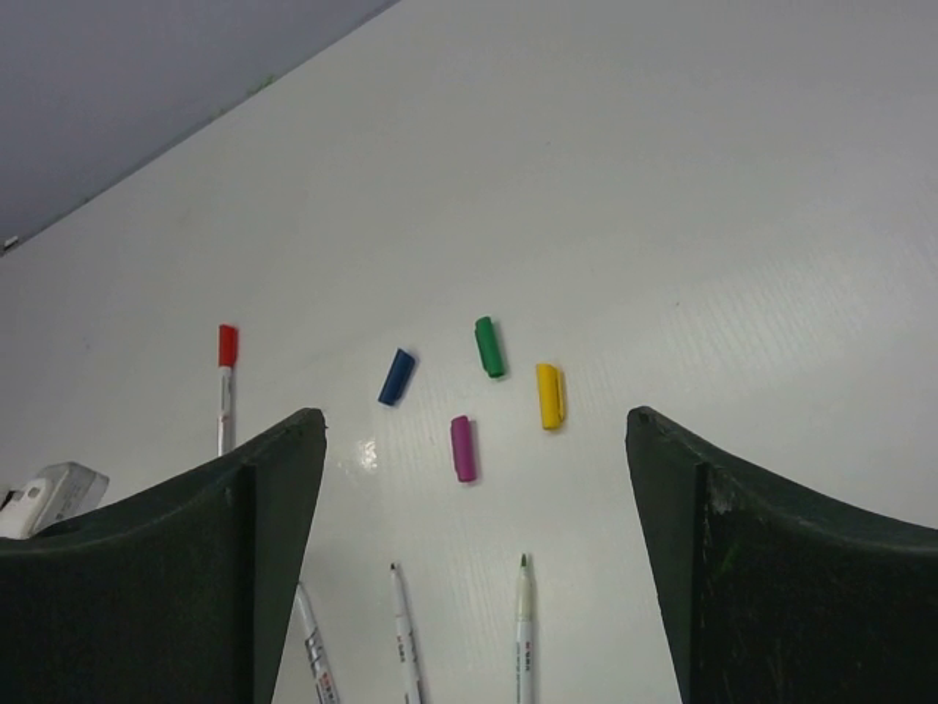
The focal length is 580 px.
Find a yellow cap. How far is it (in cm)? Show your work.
Pixel: (548, 374)
Edges: (549, 365), (552, 428)
Size in the image = sqrt((552 - 549)^2 + (428 - 365)^2) = 63 px
Physical size: about 4.0 cm
Depth = focal length * physical size / size in the image = 580 * 4.0 / 63 = 36.8 cm
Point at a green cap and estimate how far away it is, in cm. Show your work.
Pixel: (487, 341)
Edges: (481, 319), (496, 377)
Size in the image = sqrt((496 - 481)^2 + (377 - 319)^2) = 60 px
Physical size: about 4.2 cm
Depth = focal length * physical size / size in the image = 580 * 4.2 / 60 = 40.6 cm
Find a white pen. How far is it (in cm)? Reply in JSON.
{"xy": [402, 619], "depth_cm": 35.8}
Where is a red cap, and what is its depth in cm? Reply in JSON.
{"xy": [226, 330], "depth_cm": 51.2}
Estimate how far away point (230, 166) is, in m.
0.605
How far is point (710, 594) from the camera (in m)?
0.097
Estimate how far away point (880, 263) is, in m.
0.306
